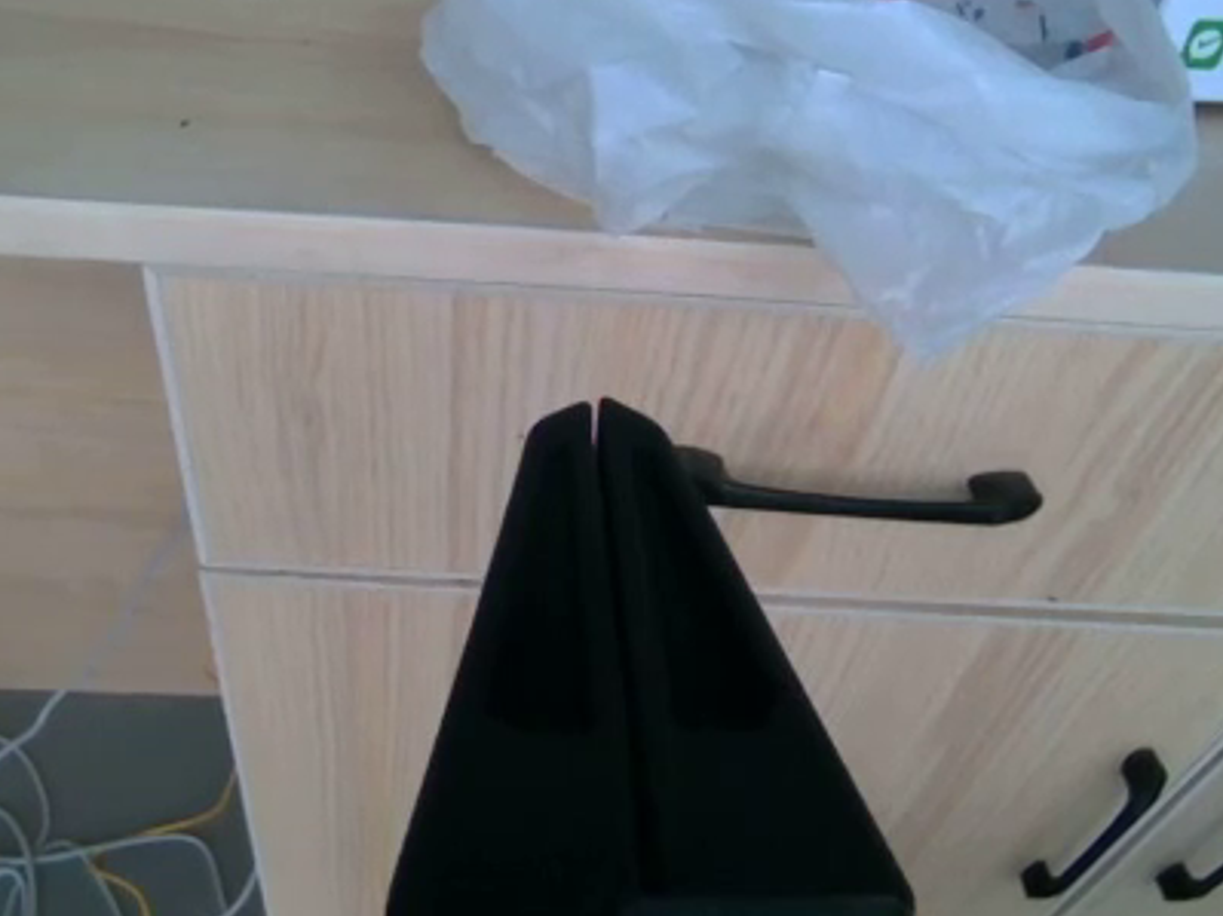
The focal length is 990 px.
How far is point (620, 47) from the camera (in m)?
0.182
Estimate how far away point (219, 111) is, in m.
0.301
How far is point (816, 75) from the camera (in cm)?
18.5
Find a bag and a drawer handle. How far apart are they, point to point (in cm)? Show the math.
Bag: at (875, 78), depth ≈ 19.4 cm
Drawer handle: at (1141, 767), depth ≈ 44.8 cm
Gap in the image plane ≈ 29.3 cm
Depth gap = 44.8 - 19.4 = 25.4 cm
Distance = √(gap in the image plane² + depth gap²) = √(29.3² + 25.4²) = 38.8 cm
